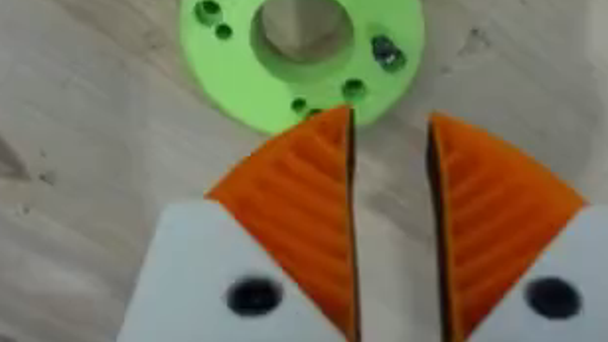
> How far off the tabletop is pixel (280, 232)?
16.1 centimetres.
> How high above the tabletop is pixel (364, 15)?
1.9 centimetres.
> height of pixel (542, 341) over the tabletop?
19.5 centimetres.
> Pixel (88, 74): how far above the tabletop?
0.0 centimetres.
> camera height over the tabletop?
26.5 centimetres.
